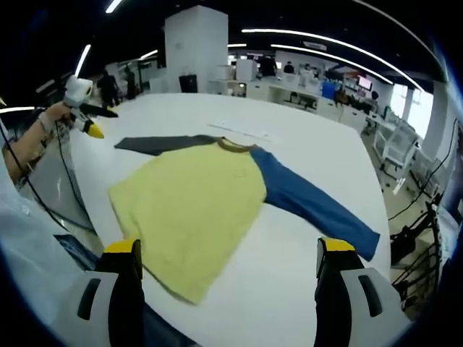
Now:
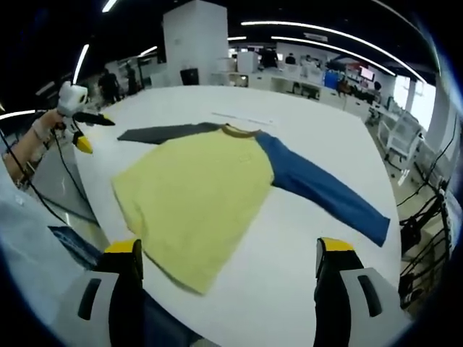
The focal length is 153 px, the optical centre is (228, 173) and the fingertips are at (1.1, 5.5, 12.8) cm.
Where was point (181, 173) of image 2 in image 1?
[177, 187]
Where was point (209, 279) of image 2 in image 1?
[202, 291]
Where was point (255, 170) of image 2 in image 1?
[249, 187]
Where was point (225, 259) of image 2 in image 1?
[217, 272]
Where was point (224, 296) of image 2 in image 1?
[216, 306]
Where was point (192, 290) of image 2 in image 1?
[186, 301]
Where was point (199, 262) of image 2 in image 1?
[193, 274]
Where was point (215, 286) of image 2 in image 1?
[208, 297]
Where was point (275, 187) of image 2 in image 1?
[266, 204]
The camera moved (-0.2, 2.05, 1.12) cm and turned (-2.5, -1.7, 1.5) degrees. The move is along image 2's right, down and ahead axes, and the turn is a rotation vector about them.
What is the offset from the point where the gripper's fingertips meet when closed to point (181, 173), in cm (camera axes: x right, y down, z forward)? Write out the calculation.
In image 1: (177, 187)
Lens distortion: small
With the camera's turn undone = (177, 187) rotated by (2.5, 1.7, -1.5) degrees = (182, 181)
Disparity in y = 181 − 173 = 8 px, too small to triangulate
Estimated depth ≈ 33.6 cm
Right of the camera ≈ -10.7 cm
Down from the camera ≈ -0.1 cm
From the fingertips = (right, down, depth) − fingertips = (-10.7, -0.1, 33.6) − (1.1, 5.5, 12.8) = (-11.8, -5.6, 20.8) cm
Between the fingers? no
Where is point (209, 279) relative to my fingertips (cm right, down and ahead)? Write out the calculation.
In image 1: (202, 291)
Lens distortion: too large to triangulate
Estimated depth ≈ 16.8 cm
Right of the camera ≈ -2.6 cm
Down from the camera ≈ 14.1 cm
From the fingertips = (right, down, depth) − fingertips = (-2.6, 14.1, 16.8) − (1.1, 5.5, 12.8) = (-3.7, 8.6, 4.0) cm
Between the fingers? no
